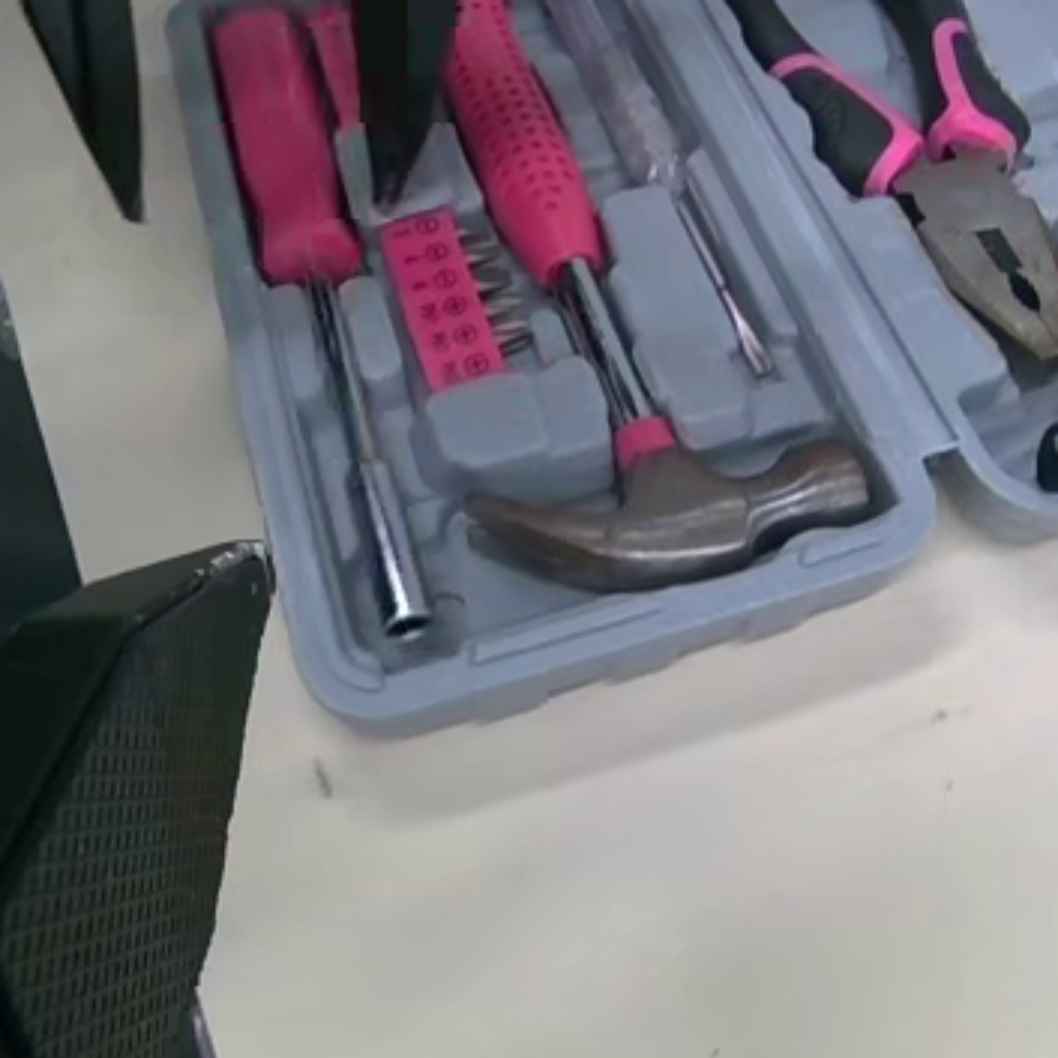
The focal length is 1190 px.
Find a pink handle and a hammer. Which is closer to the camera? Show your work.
Pink handle: at (508, 127), depth: about 27.2 cm
Hammer: at (687, 526), depth: about 22.0 cm
Depths: 22.0 < 27.2
Closer: hammer
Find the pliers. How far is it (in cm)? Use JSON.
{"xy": [987, 241], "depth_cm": 25.5}
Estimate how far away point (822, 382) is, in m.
0.239
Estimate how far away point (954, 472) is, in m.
0.233
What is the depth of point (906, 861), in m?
0.207
